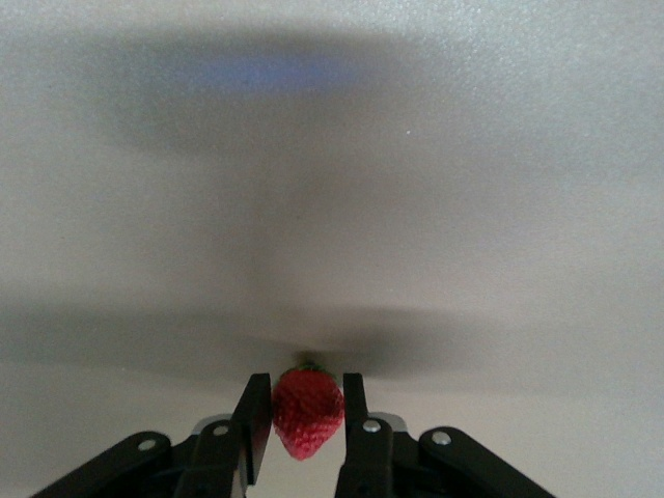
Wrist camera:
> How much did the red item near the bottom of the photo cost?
The photo can't show what it cost.
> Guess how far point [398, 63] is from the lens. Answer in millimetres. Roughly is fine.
120
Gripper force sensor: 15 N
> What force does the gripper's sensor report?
15 N
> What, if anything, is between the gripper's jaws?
A red strawberry
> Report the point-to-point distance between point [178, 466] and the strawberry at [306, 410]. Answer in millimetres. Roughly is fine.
52
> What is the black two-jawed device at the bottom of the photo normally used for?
Gripping and picking things up
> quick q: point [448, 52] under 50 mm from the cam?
no
